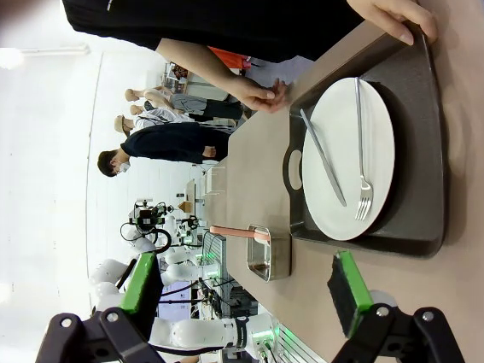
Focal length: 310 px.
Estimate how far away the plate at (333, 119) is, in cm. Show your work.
Actual size ≈ 24.3 cm
Edges: (341, 240), (355, 86)
Size in pixels = √((355 - 341)² + (240 - 86)²) = 155 px
Distance = focal length × actual size / size in pixels = 310 × 24.3 / 155 = 48.6 cm
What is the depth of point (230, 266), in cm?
123.7
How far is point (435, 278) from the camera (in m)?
0.31
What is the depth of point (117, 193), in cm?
425.5
